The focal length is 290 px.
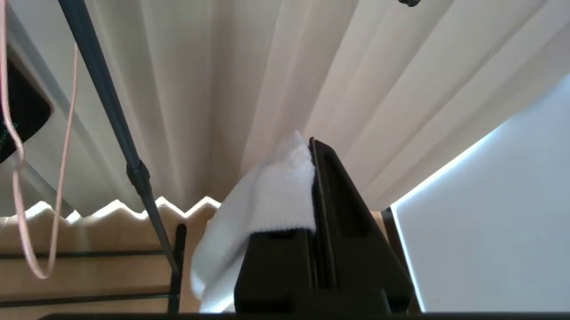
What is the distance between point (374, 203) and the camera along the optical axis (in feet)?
4.805

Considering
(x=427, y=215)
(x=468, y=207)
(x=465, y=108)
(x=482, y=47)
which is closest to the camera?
(x=482, y=47)

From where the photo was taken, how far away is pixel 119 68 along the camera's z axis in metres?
0.665

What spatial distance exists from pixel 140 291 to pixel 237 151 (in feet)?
2.255

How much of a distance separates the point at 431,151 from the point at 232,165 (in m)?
0.749

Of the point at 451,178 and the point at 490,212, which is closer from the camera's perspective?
the point at 490,212

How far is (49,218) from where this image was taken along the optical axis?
1.181 meters

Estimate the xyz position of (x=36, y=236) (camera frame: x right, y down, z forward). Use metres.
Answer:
(-0.977, 0.299, 1.137)

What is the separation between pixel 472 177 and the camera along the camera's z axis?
1.057 metres

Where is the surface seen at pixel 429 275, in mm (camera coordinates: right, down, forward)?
(632, 493, 1235)

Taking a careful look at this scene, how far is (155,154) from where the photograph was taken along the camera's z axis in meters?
0.948

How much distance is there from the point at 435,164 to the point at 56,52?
1.246 metres

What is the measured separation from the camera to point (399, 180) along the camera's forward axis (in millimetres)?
1273

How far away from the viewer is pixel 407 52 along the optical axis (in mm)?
684

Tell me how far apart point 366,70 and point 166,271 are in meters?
1.070

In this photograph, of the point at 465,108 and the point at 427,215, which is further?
the point at 427,215

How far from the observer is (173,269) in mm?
1098

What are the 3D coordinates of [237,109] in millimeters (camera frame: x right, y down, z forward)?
(-129, -145, 820)

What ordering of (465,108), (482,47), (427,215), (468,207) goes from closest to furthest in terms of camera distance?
(482,47) < (465,108) < (468,207) < (427,215)

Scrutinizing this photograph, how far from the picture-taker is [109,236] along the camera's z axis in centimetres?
120.3

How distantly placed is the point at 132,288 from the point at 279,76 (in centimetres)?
99.6

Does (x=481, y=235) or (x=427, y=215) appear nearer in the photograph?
(x=481, y=235)

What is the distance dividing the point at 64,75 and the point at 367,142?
2.827 feet
